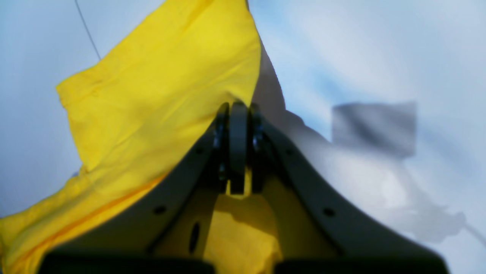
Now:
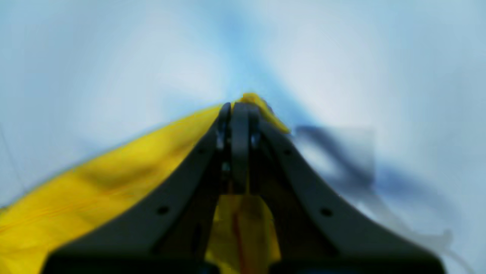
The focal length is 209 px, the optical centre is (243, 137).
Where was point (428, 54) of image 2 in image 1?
out of view
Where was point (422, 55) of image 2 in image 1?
out of view
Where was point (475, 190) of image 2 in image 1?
out of view
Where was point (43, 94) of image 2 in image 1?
hidden
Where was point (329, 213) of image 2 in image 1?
on the gripper
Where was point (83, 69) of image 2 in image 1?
hidden
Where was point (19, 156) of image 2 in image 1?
hidden
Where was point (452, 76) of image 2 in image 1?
out of view
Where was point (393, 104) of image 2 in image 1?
out of view
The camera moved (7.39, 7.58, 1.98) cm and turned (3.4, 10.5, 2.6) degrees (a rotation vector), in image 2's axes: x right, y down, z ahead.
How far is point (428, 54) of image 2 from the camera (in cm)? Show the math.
In image 1: out of view, so can't triangulate
Depth ≈ 11.1 cm
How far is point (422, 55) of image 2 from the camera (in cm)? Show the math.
In image 1: out of view, so can't triangulate
Depth ≈ 11.1 cm
